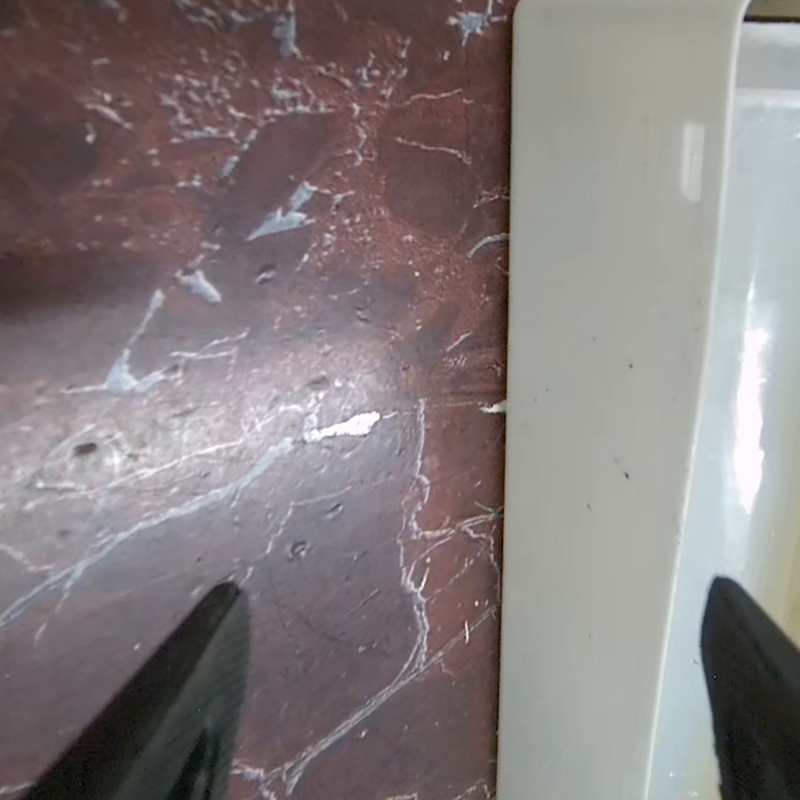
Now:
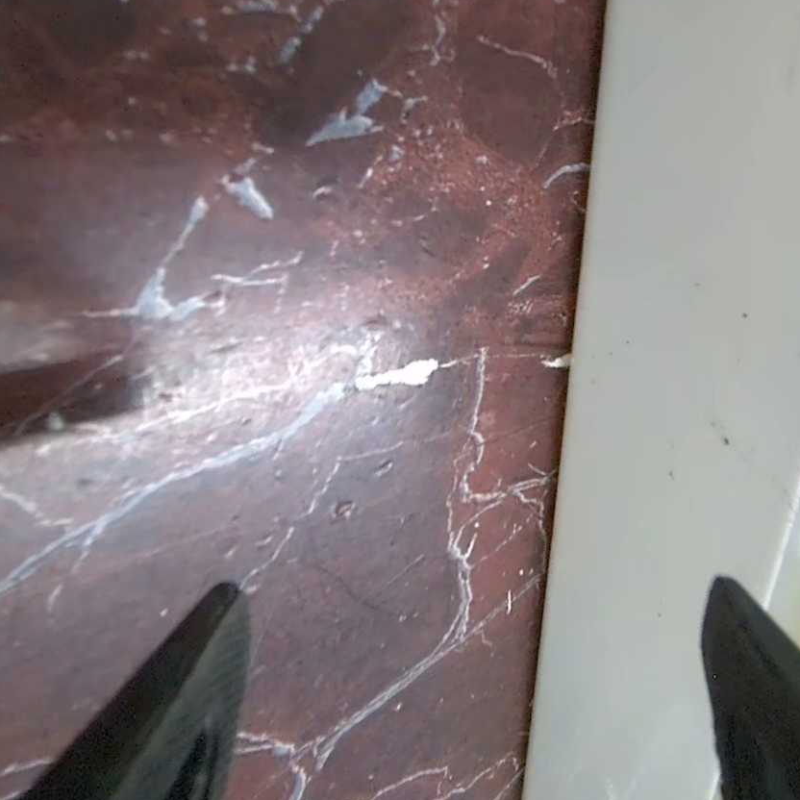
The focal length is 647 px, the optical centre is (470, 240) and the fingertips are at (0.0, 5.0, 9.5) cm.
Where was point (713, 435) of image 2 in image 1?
[617, 471]
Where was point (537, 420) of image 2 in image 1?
[479, 461]
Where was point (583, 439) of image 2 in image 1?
[520, 478]
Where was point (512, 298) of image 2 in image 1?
[446, 354]
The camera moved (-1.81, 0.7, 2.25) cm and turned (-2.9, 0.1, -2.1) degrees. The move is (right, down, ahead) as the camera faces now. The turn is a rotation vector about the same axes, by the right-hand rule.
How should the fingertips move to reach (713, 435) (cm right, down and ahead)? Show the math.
Same point in image 1: (617, 471)
Lens distortion: small
Corrected for the turn = (617, 471) rotated by (2.9, -0.1, 2.1) degrees = (606, 440)
Disparity in x = 606 - 713 = -107 px
Pixels from centre = 606 - 470 = 136 px
Depth = (focal length · move right - pixels from centre · move ahead) / disparity = (647 · (-1.81) - 136 · 2.25) / (-107) = (-1171.07 - 306) / (-107) = -1477.07 / (-107) = 13.8 cm
Right of the camera ≈ 5.2 cm
Down from the camera ≈ 3.9 cm
From the fingertips = (right, down, depth) - fingertips = (5.2, 3.9, 13.8) - (0.0, 5.0, 9.5) = (5.2, -1.1, 4.3) cm
Between the fingers? no
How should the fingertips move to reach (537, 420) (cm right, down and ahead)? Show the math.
Same point in image 1: (479, 461)
Lens distortion: small
Corrected for the turn = (479, 461) rotated by (2.9, -0.1, 2.1) degrees = (470, 425)
Disparity in x = 470 - 537 = -67 px
Pixels from centre = 470 - 470 = 0 px
Depth = (focal length · move right - pixels from centre · move ahead) / disparity = (647 · (-1.81) - 0 · 2.25) / (-67) = (-1171.07 - 0) / (-67) = -1171.07 / (-67) = 17.5 cm
Right of the camera ≈ 1.8 cm
Down from the camera ≈ 4.6 cm
From the fingertips = (right, down, depth) - fingertips = (1.8, 4.6, 17.5) - (0.0, 5.0, 9.5) = (1.8, -0.4, 8.0) cm
Between the fingers? no
